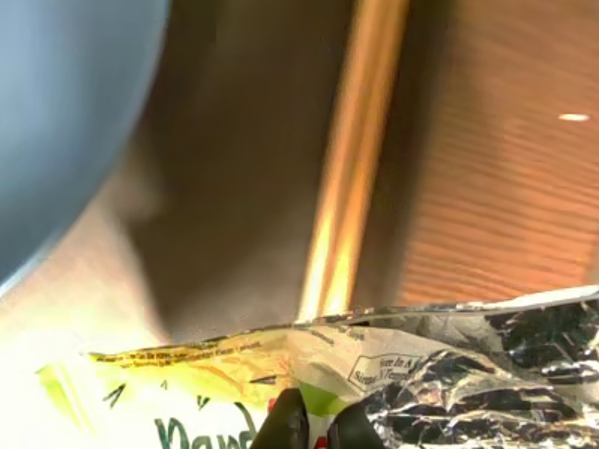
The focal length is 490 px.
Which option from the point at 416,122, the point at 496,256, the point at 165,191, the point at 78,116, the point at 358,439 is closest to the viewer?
the point at 358,439

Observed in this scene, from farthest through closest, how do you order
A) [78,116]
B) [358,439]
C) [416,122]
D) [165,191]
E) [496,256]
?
[496,256] → [416,122] → [165,191] → [78,116] → [358,439]

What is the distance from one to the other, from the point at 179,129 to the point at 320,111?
0.160ft

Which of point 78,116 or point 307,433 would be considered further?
point 78,116

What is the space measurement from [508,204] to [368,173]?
6.9 centimetres

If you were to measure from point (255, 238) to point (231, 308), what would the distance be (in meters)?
0.027

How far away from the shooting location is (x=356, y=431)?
0.073 m

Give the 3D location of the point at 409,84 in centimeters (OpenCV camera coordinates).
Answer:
(4.1, -5.2, 18.3)

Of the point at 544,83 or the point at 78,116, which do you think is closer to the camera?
the point at 78,116

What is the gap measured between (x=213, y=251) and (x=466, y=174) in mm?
105

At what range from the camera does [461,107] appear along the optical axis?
0.626 ft

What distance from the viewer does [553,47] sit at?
19.8 cm

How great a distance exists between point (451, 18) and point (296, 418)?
0.531 feet

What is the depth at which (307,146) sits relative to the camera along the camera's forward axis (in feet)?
0.572

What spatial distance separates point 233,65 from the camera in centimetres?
16.3

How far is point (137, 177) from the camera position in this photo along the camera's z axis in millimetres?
160

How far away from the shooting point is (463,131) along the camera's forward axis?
0.631 ft

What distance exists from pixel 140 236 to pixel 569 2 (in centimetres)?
19.1

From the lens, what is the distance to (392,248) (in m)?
0.192

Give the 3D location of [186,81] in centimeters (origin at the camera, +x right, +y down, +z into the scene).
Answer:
(-3.6, -4.6, 16.0)

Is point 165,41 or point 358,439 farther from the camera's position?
point 165,41

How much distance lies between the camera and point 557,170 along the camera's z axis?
0.684 feet

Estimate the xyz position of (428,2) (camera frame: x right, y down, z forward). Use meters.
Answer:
(0.047, -0.082, 0.180)
